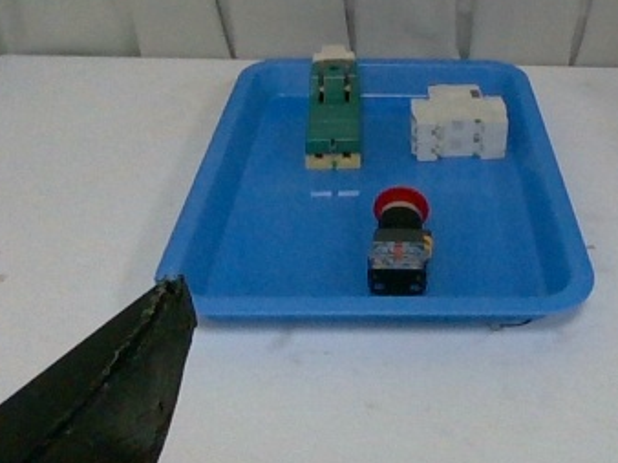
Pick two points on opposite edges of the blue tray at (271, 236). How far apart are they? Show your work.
Real size ≈ 26.0 cm
Opposite edges: (191, 188), (566, 192)
Size in the image = √((566 - 191)² + (192 - 188)²) = 375 px
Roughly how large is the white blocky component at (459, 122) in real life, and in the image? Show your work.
Real size ≈ 7.7 cm
Opposite edges: (412, 122), (507, 122)
Size in the image = 507 - 412 = 95 px
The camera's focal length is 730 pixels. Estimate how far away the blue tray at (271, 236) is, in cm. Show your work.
Depth = focal length · real size / size in the image = 730 · 26.0 / 375 = 50.6 cm
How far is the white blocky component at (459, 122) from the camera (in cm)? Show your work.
Depth = focal length · real size / size in the image = 730 · 7.7 / 95 = 59.2 cm
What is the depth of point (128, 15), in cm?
71.6
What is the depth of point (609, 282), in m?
0.482
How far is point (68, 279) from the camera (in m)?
0.474
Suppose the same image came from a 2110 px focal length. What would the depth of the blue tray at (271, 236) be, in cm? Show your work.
Depth = focal length · real size / size in the image = 2110 · 26.0 / 375 = 146.3 cm
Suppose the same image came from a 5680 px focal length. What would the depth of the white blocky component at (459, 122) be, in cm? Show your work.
Depth = focal length · real size / size in the image = 5680 · 7.7 / 95 = 460.4 cm
